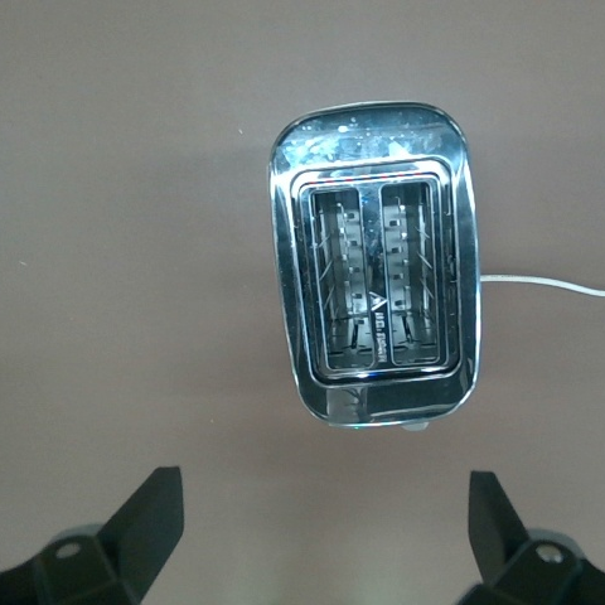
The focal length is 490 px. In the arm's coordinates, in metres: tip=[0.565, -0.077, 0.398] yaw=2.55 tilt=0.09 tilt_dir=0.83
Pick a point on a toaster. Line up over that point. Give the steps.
Toaster: at (372, 296)
Spot straight below the gripper: (349, 320)
Offset right in the picture ≈ 0.019 m
Offset up in the picture ≈ 0.020 m
Picture right, in the arm's axes = (cos(yaw), sin(yaw)) = (cos(2.55), sin(2.55)) = (-0.830, 0.558)
Picture up, in the arm's axes = (-sin(yaw), cos(yaw)) = (-0.558, -0.830)
Move = offset right × picture right + offset up × picture up = 0.019 × (-0.830, 0.558) + 0.020 × (-0.558, -0.830) = (-0.027, -0.006) m
New position = tip + move = (0.565, -0.077) + (-0.027, -0.006) = (0.538, -0.083) m
Distance to move = √((-0.027)² + (-0.006)²) = 0.028 m
Lined up before the move (within 0.02 m)? 0.028 ≥ 0.02, so no
